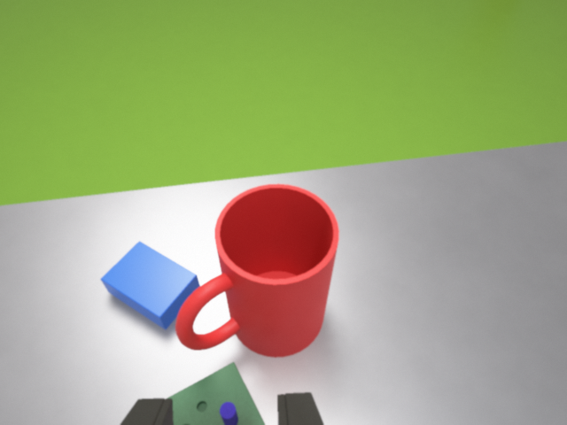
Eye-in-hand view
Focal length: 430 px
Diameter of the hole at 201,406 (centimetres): 0.6
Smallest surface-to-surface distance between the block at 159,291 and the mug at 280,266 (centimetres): 2.6
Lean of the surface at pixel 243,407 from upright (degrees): 90
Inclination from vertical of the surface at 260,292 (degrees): 0
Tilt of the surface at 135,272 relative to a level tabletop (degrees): 0
